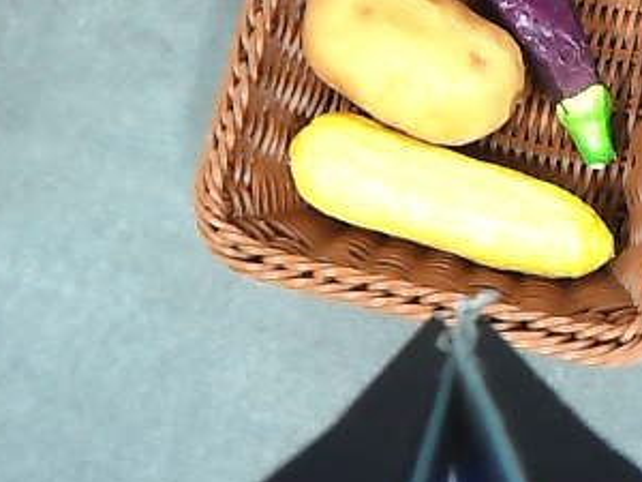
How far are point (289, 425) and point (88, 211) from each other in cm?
13.5

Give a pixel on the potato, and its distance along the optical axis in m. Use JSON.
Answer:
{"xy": [411, 52], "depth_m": 0.352}

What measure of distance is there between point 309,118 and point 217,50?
0.236ft

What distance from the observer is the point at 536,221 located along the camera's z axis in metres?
0.354

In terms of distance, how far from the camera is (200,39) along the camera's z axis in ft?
1.489

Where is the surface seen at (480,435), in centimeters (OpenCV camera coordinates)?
(1.7, 2.1, 10.3)

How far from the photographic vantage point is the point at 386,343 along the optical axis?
417 millimetres

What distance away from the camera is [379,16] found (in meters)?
0.356

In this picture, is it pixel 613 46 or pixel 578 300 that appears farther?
pixel 613 46

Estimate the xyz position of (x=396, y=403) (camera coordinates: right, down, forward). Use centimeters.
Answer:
(0.8, 1.7, 10.1)

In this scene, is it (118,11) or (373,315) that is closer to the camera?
(373,315)

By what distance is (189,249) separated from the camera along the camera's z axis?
0.445m

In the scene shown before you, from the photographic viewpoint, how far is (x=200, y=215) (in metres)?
0.375

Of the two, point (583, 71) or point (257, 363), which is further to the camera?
point (257, 363)

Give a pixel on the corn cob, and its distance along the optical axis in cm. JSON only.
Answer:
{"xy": [452, 196], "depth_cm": 36.2}

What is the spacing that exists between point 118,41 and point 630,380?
0.277 meters

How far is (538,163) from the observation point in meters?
0.395

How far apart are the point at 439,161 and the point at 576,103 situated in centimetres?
5.9

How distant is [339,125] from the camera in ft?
1.235
